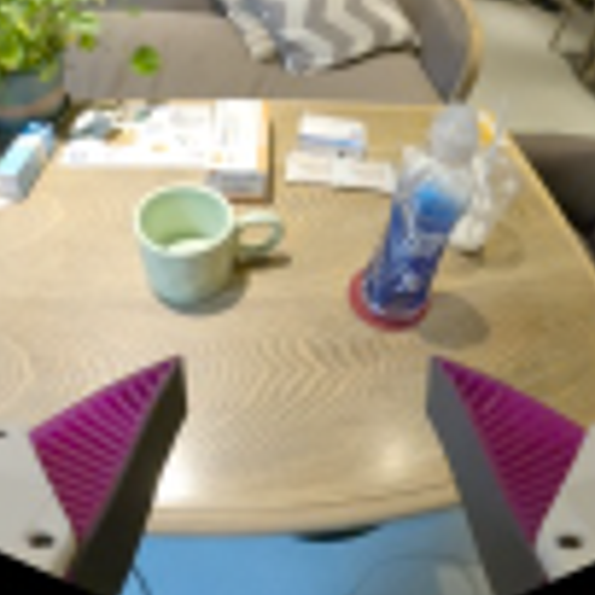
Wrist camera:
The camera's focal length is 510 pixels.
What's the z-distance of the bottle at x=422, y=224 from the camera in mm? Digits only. 422
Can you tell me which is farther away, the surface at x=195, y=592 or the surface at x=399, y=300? surface at x=195, y=592
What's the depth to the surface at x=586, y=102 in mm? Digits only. 2395
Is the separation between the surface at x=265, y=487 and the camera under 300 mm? no
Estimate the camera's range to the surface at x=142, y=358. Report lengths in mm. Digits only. 484
